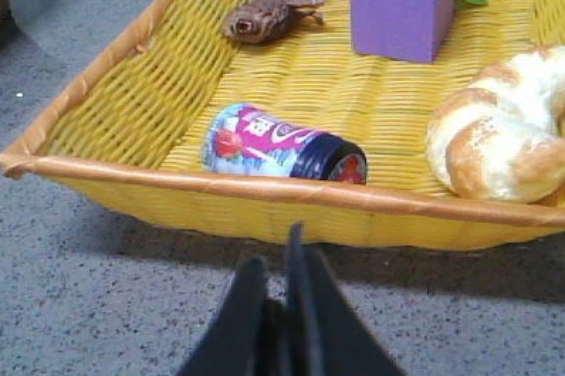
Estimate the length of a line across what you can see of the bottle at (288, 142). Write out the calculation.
Physical size ≈ 8.1 cm
Edge pixels: (207, 136), (361, 148)
Size in the image = sqrt((361 - 207)^2 + (148 - 136)^2) = 154 px
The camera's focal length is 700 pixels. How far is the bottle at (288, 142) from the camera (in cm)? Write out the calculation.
Depth = focal length * physical size / size in the image = 700 * 8.1 / 154 = 36.8 cm
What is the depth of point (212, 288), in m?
0.345
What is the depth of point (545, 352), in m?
0.294
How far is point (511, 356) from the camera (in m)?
0.294
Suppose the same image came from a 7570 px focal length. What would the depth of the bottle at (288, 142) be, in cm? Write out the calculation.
Depth = focal length * physical size / size in the image = 7570 * 8.1 / 154 = 398.2 cm
